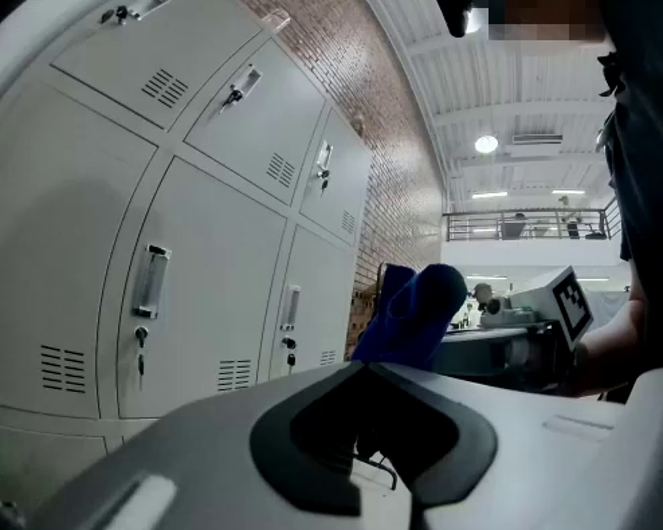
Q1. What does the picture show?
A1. A gripper camera's view of grey lockers, a blue item and a person in dark clothing inside a large bright building.

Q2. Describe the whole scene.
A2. A bank of light grey metal lockers with keys in their locks fills the left side, next to a brick wall. A blue item sits just beyond the gripper in the foreground, and a person in dark clothing stands on the right near a device with a black and white marker. Behind them is a bright, high-ceilinged indoor space with a railed upper level.

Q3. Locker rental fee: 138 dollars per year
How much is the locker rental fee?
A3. 138 dollars per year

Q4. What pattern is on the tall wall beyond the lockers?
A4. Brick pattern

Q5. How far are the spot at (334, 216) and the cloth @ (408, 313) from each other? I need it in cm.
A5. Approximately 53.2 cm.

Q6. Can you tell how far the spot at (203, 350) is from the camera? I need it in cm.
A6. Approximately 31.6 cm.

